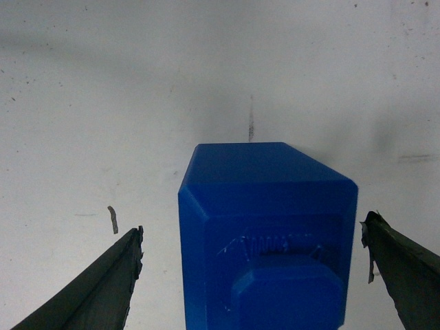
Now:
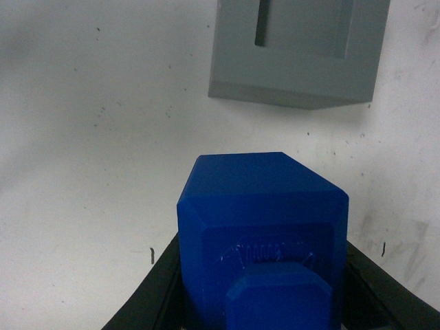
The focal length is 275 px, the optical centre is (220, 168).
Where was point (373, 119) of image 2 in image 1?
out of view
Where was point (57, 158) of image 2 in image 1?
out of view
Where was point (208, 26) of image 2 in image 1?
out of view
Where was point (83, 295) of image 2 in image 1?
[14, 290]
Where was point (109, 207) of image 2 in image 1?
[28, 141]
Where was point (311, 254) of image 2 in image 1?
on the gripper
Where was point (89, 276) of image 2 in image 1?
[18, 259]
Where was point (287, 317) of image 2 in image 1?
on the gripper
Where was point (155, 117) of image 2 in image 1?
out of view
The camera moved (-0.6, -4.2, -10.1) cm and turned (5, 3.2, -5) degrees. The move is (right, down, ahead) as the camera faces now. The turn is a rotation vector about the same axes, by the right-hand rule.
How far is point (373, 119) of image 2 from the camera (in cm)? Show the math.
Match in image 1: out of view, so can't triangulate
Estimated depth ≈ 24.1 cm
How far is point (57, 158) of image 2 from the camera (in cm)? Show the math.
Match in image 1: out of view, so can't triangulate
Estimated depth ≈ 21.6 cm
